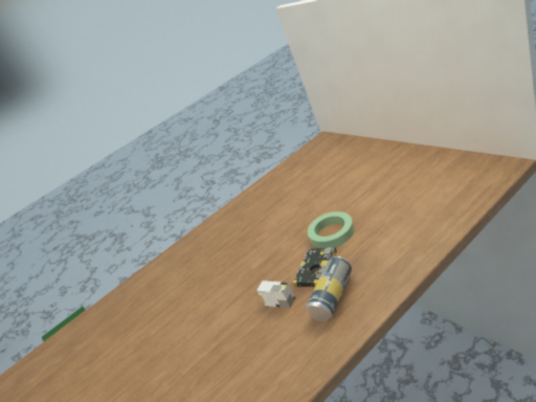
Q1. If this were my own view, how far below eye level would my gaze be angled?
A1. 29°.

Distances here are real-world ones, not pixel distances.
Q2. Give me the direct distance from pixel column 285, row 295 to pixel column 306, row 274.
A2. 8.5 centimetres.

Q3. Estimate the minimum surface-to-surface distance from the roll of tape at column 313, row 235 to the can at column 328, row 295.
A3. 8.5 centimetres.

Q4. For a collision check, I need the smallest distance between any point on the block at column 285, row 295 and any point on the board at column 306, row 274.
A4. 3.1 centimetres.

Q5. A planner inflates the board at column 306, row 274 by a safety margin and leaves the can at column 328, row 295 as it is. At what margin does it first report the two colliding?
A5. 0.8 centimetres.

